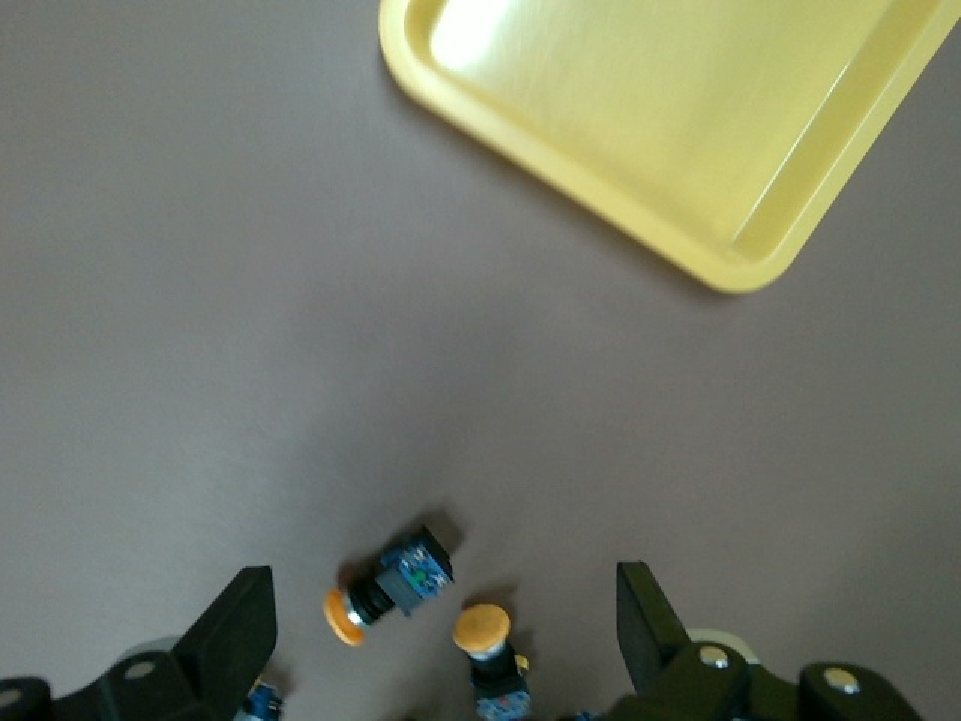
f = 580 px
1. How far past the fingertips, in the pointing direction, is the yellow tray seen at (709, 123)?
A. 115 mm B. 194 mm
B
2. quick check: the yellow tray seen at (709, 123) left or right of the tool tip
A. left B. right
B
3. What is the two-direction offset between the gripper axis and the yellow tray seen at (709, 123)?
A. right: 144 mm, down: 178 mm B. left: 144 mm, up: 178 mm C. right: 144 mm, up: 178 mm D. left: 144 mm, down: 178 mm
C
